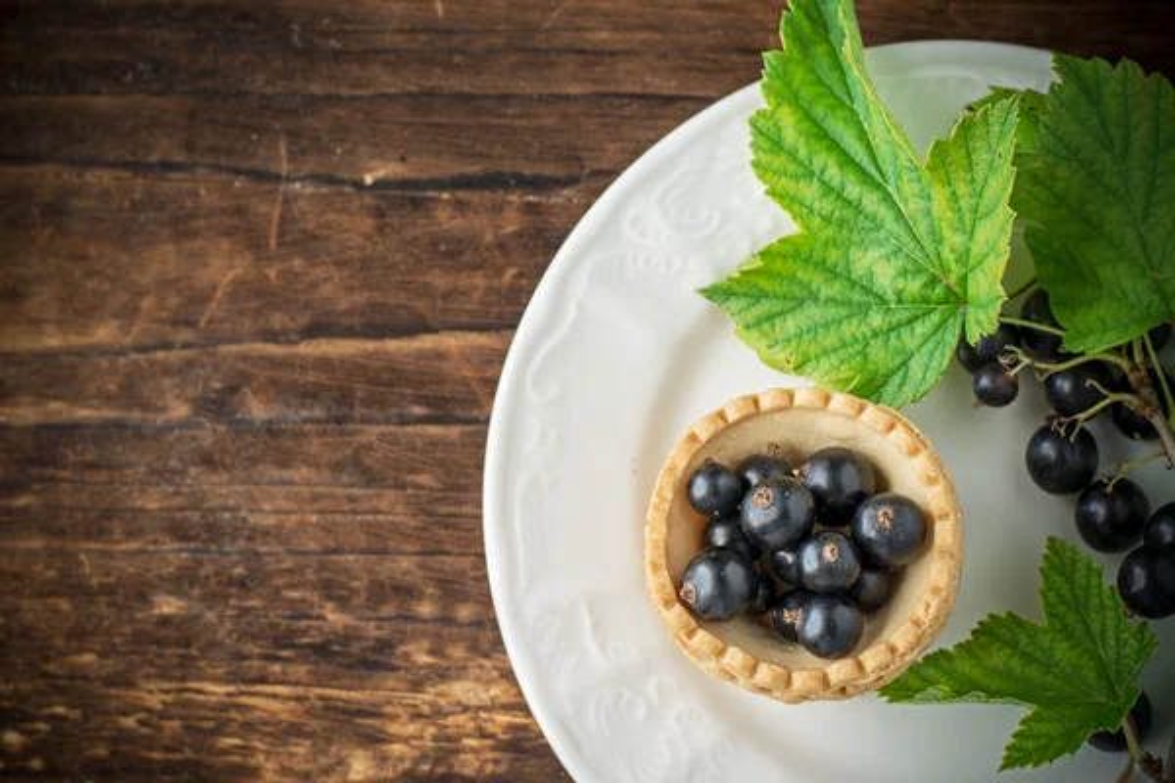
How wide is the pile of black currant seen at (799, 547), for grasping purposes? Tell me briefly.
Answer: Probably around 3 centimetres.
What's the distance between the cluster of black currant seen at (1078, 447) and the golden pastry crust seen at (798, 441)? Tell me briefly.
Answer: Best guess: 5 centimetres.
width of the golden pastry crust? Tell me briefly.
Answer: Close to 5 centimetres.
Give me the range from the camera to the pile of black currant seen at (799, 547). Tell me briefly.
Answer: Estimated at 29 centimetres.
What gripper opening do I need for the tartlet filled with berries? Answer in a sentence.
Answer: I'd put it at 5 centimetres.
